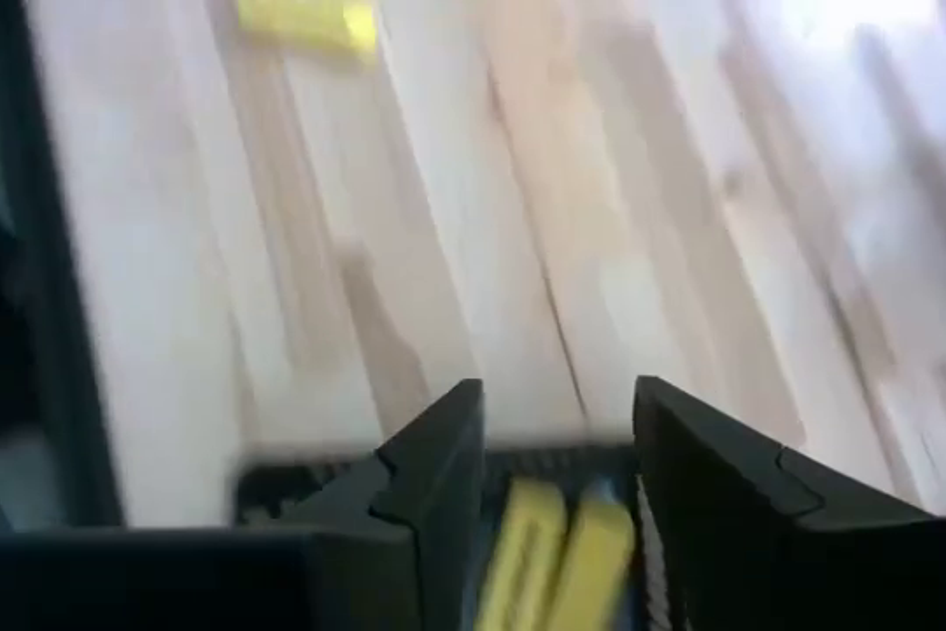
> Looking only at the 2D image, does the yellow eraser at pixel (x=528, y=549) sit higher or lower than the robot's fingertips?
lower
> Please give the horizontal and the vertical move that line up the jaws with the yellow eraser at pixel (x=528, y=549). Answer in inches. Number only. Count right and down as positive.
-0.2, 4.4
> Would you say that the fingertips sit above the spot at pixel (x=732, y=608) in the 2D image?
yes
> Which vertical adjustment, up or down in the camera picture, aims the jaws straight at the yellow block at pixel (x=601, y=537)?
down
